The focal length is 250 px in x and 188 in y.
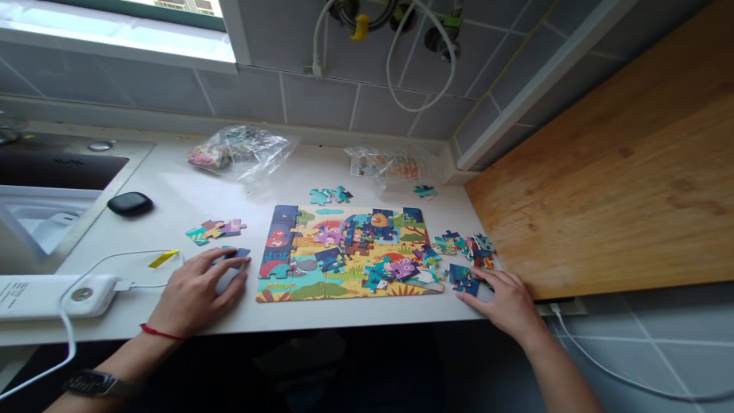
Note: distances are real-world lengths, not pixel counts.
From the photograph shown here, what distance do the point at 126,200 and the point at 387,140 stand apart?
551mm

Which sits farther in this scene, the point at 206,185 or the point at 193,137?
the point at 193,137

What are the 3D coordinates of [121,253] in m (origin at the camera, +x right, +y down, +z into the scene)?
(-0.385, 0.097, 0.403)

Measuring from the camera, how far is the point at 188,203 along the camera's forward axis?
1.586 feet

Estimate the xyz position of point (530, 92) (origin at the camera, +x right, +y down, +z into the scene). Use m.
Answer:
(0.268, -0.249, 0.391)

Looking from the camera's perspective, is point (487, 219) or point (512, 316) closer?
point (512, 316)

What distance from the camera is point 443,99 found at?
1.743 feet

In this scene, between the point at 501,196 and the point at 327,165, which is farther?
the point at 327,165

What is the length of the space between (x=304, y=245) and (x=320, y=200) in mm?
134

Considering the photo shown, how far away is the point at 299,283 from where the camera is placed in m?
0.422

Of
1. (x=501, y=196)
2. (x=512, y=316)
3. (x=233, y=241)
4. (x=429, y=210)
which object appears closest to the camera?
(x=512, y=316)

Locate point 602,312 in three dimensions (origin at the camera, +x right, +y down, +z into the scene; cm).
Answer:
(38.2, 22.7, 39.2)

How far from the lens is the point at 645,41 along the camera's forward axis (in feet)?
0.994

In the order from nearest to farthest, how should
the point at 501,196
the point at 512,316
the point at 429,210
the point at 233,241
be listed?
the point at 512,316 → the point at 233,241 → the point at 501,196 → the point at 429,210

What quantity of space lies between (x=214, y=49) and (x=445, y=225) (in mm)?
635

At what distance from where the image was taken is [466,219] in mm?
572

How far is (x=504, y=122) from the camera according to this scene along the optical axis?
0.455 metres

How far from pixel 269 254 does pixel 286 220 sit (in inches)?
3.56

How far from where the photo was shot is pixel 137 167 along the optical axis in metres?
0.512

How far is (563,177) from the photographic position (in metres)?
0.398

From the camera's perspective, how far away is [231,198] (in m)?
0.515

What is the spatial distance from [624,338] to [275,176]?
71.3 centimetres

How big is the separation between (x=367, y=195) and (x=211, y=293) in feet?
1.174
